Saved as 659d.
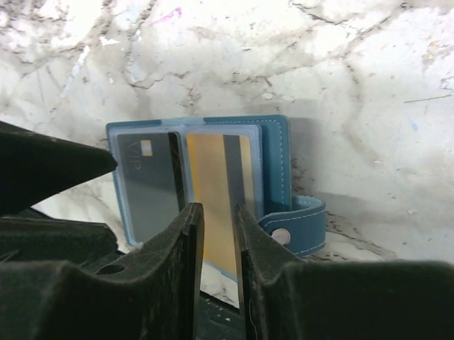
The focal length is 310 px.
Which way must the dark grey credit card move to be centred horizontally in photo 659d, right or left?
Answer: right
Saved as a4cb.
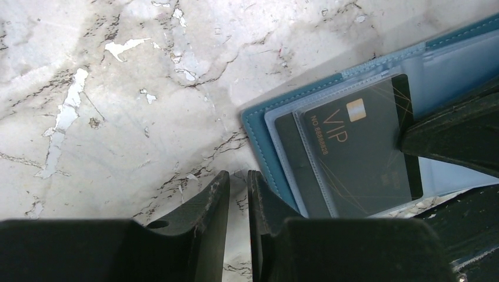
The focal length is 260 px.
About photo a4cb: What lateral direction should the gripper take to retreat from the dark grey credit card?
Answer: left
